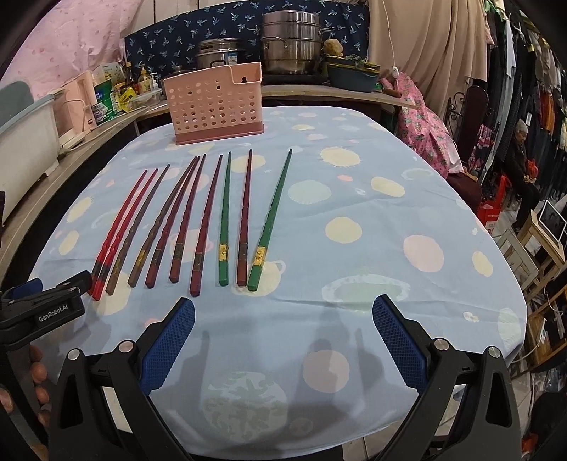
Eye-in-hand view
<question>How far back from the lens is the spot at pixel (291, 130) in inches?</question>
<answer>15.6 inches</answer>
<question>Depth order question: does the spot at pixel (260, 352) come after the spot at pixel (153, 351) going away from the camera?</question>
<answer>yes</answer>
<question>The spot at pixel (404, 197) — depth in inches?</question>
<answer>9.4 inches</answer>
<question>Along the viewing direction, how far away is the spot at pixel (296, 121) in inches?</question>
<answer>17.5 inches</answer>
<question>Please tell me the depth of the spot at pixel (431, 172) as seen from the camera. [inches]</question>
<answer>11.5 inches</answer>
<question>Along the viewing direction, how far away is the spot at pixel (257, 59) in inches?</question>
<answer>37.6 inches</answer>
